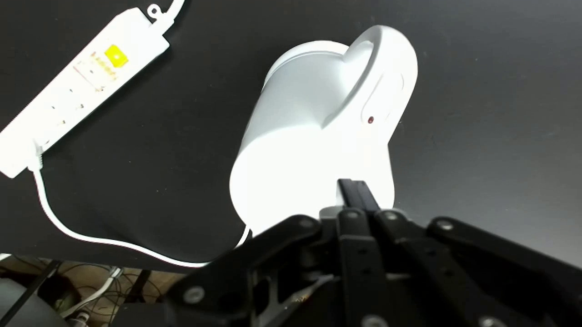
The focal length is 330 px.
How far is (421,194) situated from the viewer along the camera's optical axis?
18.18 inches

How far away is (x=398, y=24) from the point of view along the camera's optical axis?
336 mm

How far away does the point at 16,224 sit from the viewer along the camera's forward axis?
1.945 ft

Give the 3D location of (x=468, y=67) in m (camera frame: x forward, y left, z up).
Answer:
(0.353, -0.185, 0.103)

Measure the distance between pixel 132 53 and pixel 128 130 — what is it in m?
0.131

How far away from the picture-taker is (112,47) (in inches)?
13.79

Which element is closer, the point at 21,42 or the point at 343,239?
the point at 343,239

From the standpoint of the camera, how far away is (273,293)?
10.6cm

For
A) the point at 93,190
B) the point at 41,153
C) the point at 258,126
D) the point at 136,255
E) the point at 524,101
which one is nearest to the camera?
the point at 258,126

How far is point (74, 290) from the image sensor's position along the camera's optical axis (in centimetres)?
225.0

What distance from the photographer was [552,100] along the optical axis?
36.4 cm

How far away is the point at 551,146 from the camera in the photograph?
39.6 cm

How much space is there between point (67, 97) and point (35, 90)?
0.060 m

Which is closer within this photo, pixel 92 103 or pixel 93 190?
pixel 92 103

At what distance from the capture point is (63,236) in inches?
23.66

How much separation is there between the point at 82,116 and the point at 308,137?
0.346 m

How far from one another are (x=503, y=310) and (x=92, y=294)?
2.581 meters

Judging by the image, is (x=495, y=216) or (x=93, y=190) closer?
(x=495, y=216)

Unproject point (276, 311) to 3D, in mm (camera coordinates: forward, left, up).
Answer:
(108, 5, -47)

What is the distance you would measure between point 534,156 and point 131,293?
90.75 inches

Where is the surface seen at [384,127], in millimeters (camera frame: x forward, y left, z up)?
(211, -58, 24)

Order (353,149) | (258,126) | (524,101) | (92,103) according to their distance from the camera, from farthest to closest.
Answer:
(92,103) → (524,101) → (258,126) → (353,149)

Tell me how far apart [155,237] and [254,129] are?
1.395 ft
